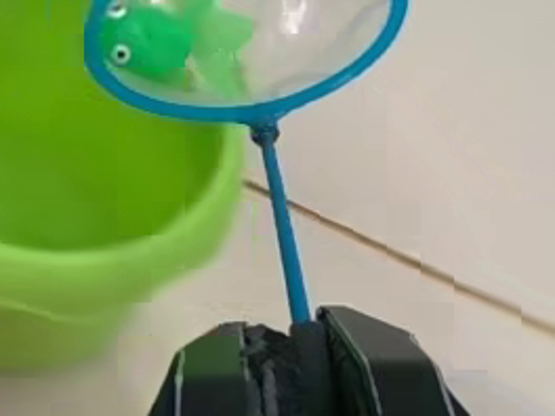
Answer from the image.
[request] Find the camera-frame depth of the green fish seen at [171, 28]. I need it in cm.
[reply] 20 cm.
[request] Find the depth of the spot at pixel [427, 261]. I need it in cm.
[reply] 33 cm.
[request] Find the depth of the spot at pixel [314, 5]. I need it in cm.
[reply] 20 cm.
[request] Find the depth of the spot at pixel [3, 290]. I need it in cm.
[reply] 19 cm.
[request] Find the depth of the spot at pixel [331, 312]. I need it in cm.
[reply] 9 cm.
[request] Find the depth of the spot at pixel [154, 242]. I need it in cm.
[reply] 20 cm.
